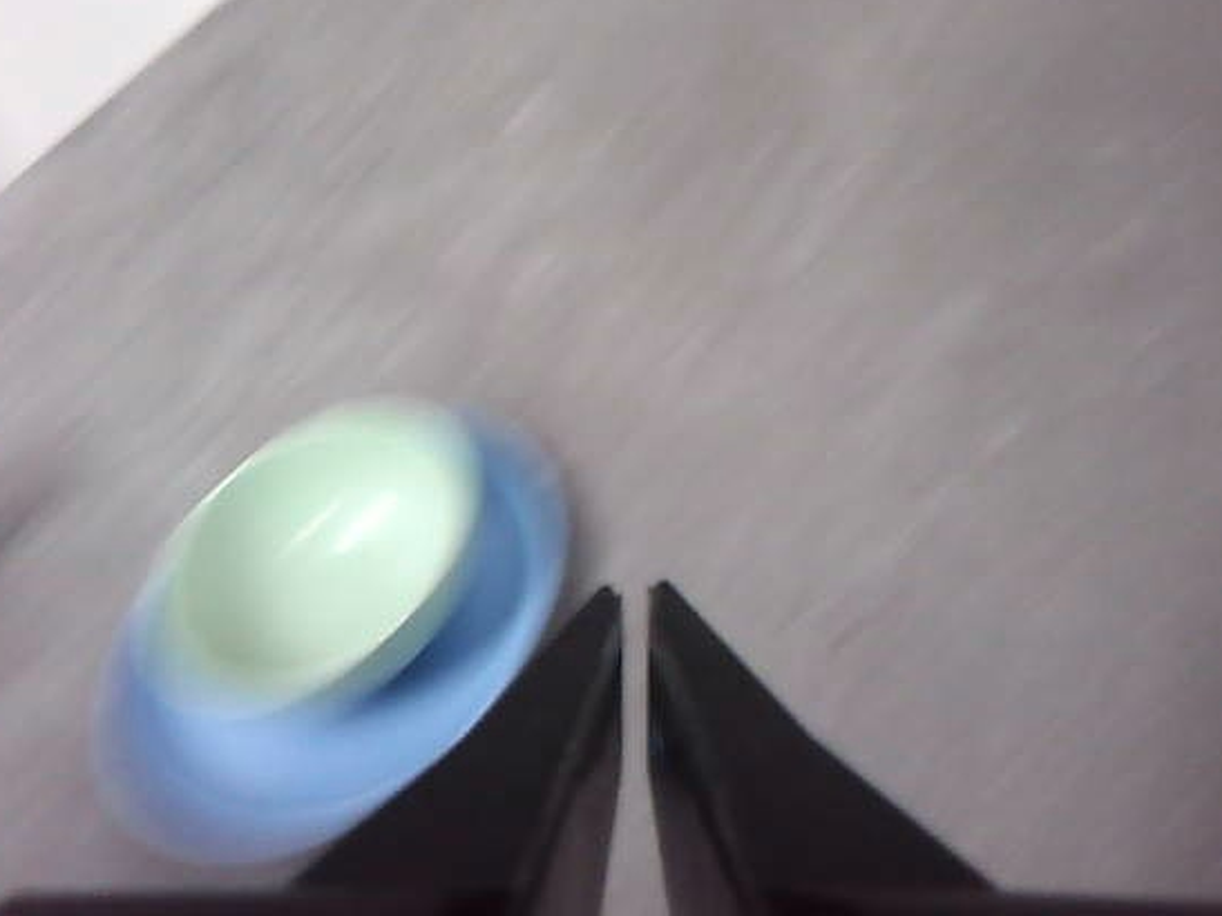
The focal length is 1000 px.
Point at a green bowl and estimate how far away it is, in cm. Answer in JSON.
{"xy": [316, 568], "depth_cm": 47.6}
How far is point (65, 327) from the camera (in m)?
0.67
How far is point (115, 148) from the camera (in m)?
0.83
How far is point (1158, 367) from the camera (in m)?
0.47
